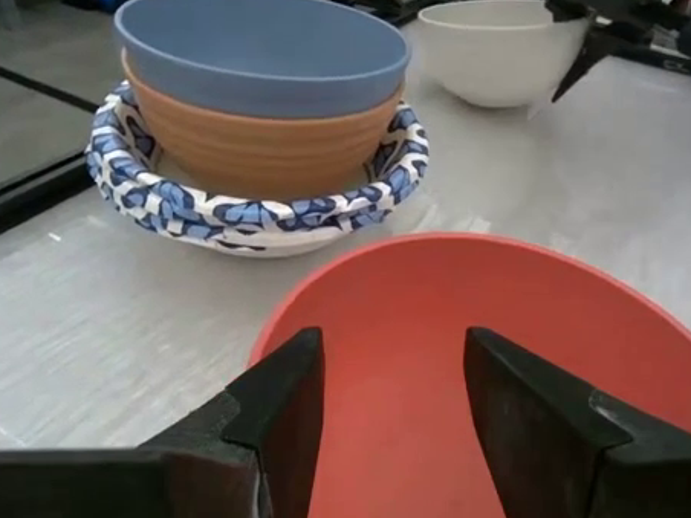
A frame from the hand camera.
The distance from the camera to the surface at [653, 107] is 52.2 cm.
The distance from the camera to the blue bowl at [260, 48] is 32.4 cm.
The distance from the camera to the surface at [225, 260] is 29.6 cm.
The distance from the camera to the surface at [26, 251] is 28.4 cm.
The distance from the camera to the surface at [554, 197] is 37.7 cm.
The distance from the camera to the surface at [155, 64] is 21.9 cm.
